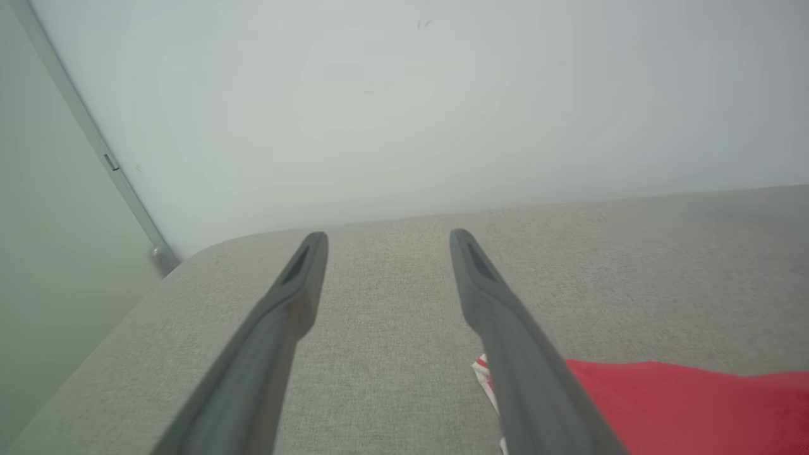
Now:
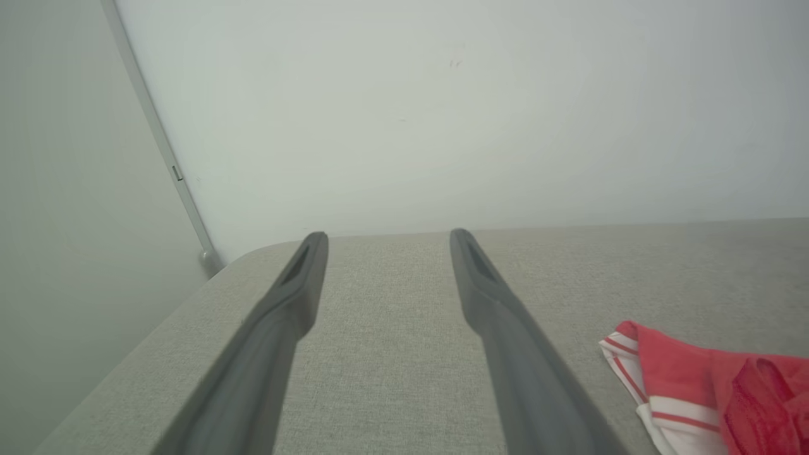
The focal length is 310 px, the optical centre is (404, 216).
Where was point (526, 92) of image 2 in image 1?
[503, 57]
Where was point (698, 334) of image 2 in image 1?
[700, 335]
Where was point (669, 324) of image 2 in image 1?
[669, 324]
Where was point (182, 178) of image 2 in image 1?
[118, 167]
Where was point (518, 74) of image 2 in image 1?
[493, 36]
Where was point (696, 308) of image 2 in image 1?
[695, 302]
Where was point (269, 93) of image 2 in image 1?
[208, 63]
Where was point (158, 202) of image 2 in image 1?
[92, 197]
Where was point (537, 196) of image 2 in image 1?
[515, 171]
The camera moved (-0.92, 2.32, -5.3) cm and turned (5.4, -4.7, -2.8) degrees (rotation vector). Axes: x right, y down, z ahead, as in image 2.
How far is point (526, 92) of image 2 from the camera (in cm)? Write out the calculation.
In image 1: (503, 57)
Lens distortion: small
Corrected for the turn = (503, 57) rotated by (-5.4, 4.7, 2.8) degrees = (534, 94)
Disparity in x = 534 - 526 = 8 px, too small to triangulate
Estimated depth: about 57.4 cm
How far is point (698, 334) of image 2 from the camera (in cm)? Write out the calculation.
In image 1: (700, 335)
Lens distortion: too large to triangulate
Estimated depth: about 25.4 cm
